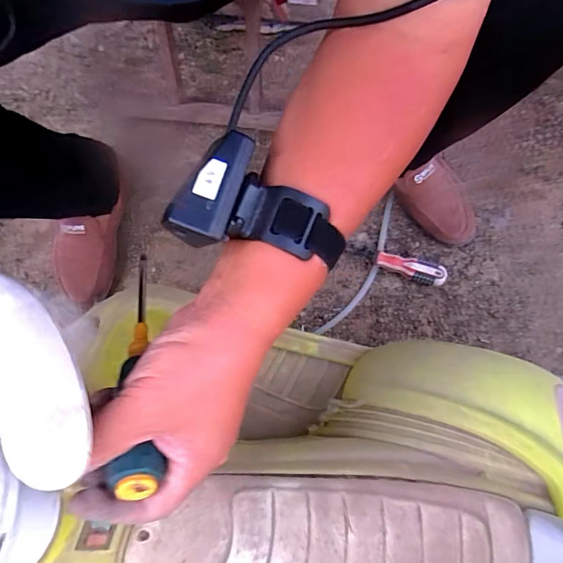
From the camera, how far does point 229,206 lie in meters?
0.26

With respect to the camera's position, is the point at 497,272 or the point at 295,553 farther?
the point at 497,272

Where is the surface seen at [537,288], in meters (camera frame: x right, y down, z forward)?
(0.408, 0.012, 0.623)

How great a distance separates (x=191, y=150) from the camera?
0.79 meters

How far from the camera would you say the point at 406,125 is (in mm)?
260

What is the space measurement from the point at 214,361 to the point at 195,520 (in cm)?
18.7

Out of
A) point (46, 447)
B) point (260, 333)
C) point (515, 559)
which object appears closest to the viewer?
point (46, 447)

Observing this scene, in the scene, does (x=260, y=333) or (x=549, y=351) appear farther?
(x=549, y=351)

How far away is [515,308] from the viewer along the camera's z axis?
616 millimetres

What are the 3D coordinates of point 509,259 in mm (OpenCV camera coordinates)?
(370, -36, 643)

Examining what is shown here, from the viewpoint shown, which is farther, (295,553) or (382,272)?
(382,272)

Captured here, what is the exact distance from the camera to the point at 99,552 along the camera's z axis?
1.032 ft

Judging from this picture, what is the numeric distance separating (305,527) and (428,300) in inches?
16.22

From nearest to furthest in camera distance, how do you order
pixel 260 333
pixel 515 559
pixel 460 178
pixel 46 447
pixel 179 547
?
pixel 46 447 → pixel 260 333 → pixel 515 559 → pixel 179 547 → pixel 460 178

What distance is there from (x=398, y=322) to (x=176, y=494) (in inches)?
18.49

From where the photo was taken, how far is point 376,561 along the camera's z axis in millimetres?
310

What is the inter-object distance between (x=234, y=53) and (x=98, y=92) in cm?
25.8

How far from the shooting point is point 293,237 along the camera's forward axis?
25.2cm

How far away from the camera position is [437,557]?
306 millimetres

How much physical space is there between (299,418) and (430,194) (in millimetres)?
402

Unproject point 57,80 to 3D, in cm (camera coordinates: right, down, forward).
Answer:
(-39.9, -36.4, 85.7)

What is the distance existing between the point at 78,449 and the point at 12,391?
4.2 centimetres

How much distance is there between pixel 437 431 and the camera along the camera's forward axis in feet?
1.19
